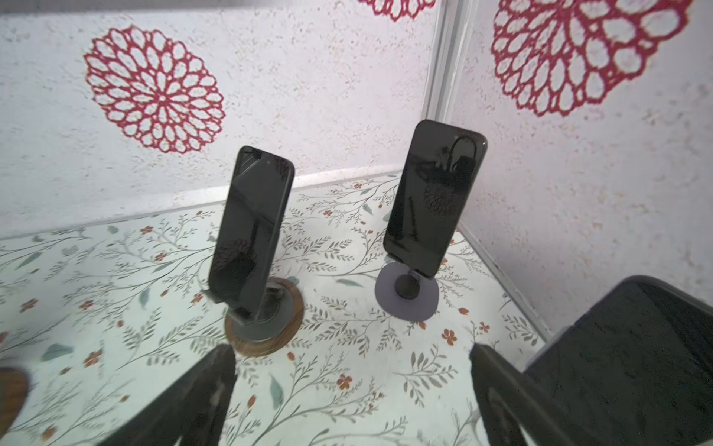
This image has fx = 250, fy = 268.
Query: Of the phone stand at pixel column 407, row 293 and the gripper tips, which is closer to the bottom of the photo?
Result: the gripper tips
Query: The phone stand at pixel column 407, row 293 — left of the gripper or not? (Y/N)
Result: N
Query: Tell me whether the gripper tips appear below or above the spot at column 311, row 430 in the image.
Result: above
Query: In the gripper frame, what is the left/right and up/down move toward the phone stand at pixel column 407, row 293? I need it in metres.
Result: right by 0.071 metres; down by 0.140 metres
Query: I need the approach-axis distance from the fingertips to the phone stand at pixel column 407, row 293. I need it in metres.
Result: about 0.183 metres
